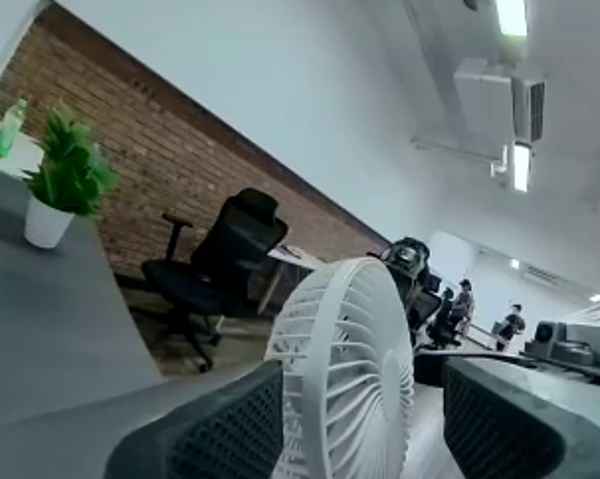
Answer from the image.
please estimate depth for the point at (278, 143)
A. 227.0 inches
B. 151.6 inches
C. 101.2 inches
C. 101.2 inches
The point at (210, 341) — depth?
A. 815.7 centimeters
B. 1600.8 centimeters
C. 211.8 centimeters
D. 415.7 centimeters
C. 211.8 centimeters
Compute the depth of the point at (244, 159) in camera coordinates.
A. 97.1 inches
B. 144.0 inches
A. 97.1 inches
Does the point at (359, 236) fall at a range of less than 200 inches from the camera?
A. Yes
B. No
A. Yes
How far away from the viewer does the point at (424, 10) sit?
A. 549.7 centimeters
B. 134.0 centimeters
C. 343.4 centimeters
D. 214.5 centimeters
D. 214.5 centimeters
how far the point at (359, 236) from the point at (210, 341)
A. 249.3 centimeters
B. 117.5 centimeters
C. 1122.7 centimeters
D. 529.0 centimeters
A. 249.3 centimeters
